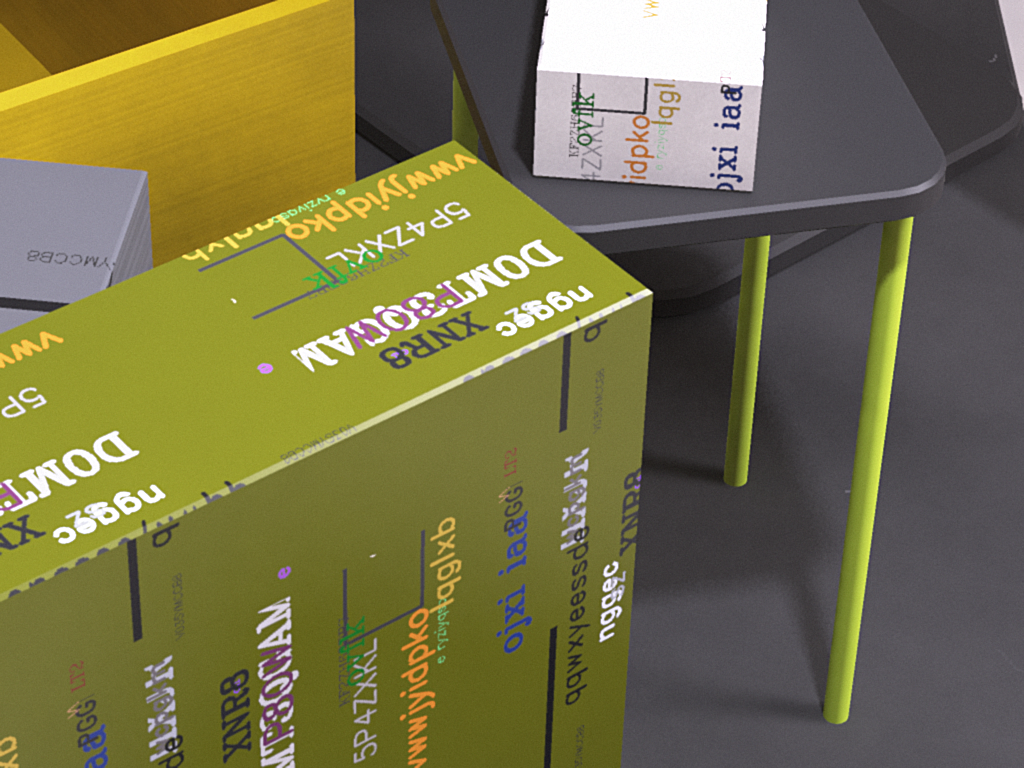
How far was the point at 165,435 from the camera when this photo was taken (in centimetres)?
54.9

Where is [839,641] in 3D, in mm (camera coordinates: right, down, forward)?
(78, 62, 769)

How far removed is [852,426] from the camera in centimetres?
87.4

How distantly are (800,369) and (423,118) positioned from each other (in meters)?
0.149

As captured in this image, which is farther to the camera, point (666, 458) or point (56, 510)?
point (666, 458)

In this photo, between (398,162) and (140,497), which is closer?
(140,497)

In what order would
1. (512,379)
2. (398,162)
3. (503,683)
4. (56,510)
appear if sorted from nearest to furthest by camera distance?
(56,510) → (512,379) → (503,683) → (398,162)

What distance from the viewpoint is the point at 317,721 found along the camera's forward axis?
589mm

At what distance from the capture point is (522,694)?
2.056 feet

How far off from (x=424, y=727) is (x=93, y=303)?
105 millimetres

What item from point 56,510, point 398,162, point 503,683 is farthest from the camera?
point 398,162

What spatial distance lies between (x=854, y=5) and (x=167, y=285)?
0.214 m

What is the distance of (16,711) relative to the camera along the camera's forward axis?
534 millimetres

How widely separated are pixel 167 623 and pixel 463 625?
0.074 m

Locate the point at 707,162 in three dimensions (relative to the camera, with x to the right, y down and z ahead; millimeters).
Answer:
(41, -46, 667)

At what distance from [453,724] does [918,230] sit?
369mm

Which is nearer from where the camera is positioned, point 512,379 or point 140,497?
point 140,497

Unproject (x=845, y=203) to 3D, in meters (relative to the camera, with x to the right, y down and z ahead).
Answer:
(0.070, -0.038, 0.672)

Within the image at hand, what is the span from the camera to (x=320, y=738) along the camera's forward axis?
0.592m

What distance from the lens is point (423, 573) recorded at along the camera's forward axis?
58.6 centimetres

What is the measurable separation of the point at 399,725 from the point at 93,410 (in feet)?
0.309

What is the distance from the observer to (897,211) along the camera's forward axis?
2.218ft

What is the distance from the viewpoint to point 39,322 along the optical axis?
1.878ft
